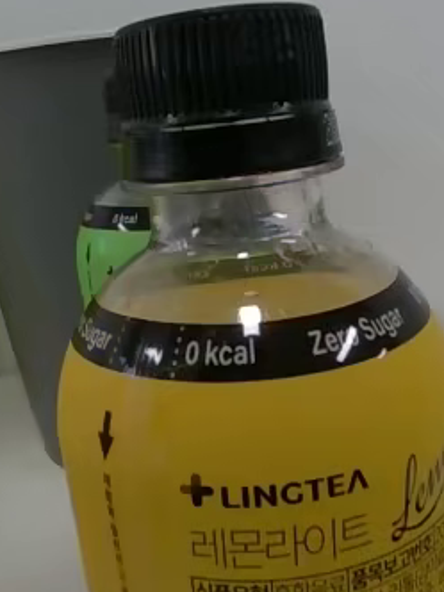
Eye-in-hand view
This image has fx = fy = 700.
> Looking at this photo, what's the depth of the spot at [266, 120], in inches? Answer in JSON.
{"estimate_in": 3.5}
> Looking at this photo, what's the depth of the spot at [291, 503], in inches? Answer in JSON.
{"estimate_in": 3.3}
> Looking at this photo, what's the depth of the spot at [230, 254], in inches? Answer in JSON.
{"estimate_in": 3.7}
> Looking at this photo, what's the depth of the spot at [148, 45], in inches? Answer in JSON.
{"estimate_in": 3.5}
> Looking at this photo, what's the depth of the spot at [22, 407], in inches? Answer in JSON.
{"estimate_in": 19.3}
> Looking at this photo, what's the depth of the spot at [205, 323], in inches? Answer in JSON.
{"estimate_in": 3.4}
